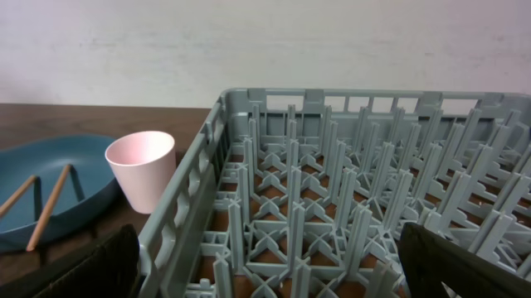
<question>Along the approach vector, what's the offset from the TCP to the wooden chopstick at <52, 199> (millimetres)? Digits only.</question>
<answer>194</answer>
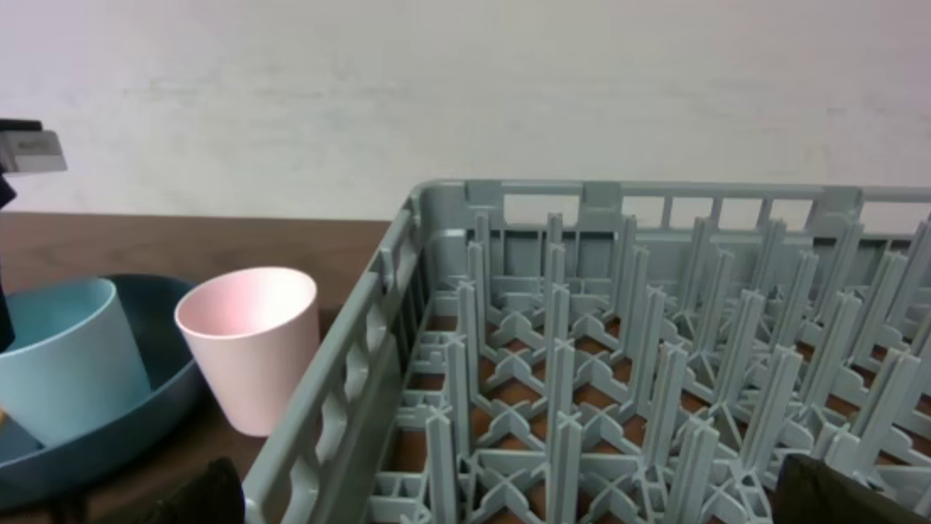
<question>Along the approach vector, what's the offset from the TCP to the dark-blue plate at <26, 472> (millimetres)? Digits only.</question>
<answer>131</answer>
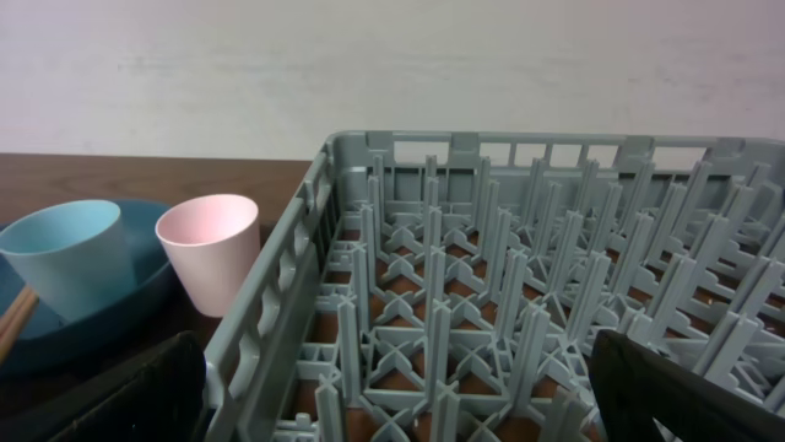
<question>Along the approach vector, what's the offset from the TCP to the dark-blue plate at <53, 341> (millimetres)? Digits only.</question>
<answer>131</answer>
